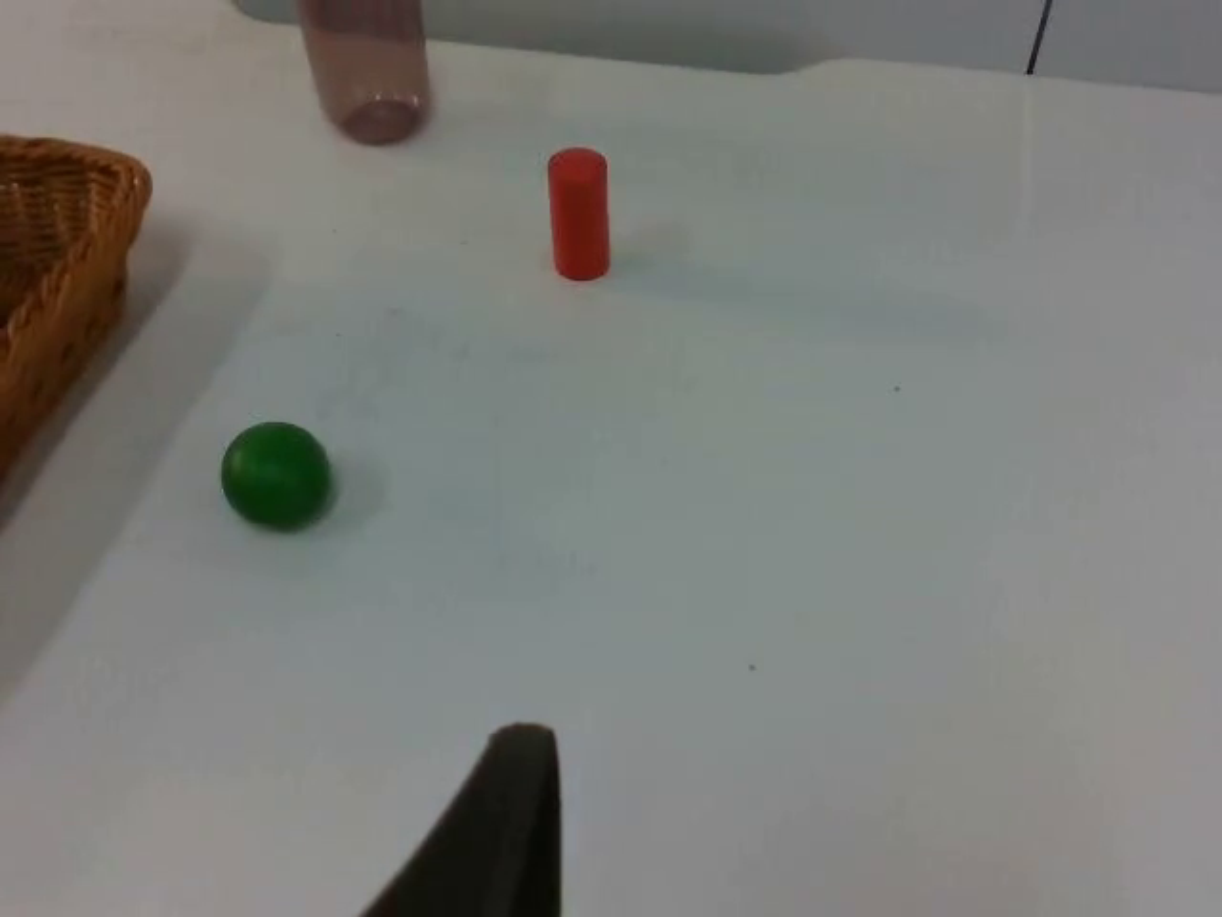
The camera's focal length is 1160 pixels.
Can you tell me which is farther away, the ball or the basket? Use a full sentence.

Between the ball and the basket, the object deeper in the scene is the basket.

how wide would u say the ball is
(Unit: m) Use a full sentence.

The true width of the ball is 0.045 m.

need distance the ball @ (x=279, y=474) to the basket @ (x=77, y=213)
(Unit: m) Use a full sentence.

The 3D distance between the ball and the basket comes to 0.215 m.

